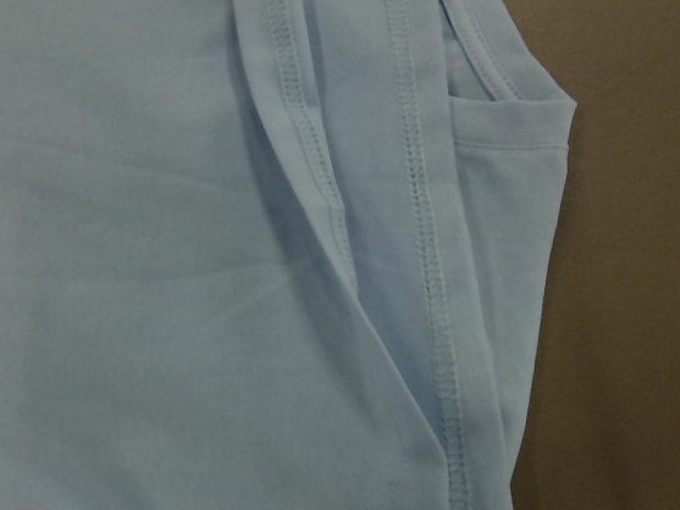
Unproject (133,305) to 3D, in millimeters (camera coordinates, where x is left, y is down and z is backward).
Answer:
(68, 17, -188)

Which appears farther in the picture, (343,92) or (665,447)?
(343,92)

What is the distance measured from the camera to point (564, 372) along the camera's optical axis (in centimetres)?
18.4

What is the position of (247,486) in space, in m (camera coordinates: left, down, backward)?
(0.029, 0.071, -0.173)

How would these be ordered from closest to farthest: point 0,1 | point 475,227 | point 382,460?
1. point 382,460
2. point 475,227
3. point 0,1

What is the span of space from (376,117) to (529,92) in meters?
0.06

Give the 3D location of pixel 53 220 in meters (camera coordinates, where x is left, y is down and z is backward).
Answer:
(0.098, -0.012, -0.196)

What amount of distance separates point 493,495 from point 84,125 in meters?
0.19

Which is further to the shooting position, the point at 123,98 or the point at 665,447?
the point at 123,98

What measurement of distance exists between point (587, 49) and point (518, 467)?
6.23 inches

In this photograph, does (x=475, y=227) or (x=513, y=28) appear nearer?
(x=475, y=227)

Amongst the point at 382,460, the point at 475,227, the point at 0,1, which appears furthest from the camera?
the point at 0,1

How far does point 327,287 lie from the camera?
0.621 feet

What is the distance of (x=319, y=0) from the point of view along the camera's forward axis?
0.715 feet

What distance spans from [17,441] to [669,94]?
0.846ft

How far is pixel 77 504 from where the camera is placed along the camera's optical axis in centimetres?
17.1

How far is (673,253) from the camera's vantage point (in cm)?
19.6

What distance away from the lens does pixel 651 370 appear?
185 mm

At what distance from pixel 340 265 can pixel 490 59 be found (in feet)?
0.33

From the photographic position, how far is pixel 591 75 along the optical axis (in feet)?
0.70

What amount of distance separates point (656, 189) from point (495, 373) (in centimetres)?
9.2

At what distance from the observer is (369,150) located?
0.663 feet

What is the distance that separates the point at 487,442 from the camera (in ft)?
0.58
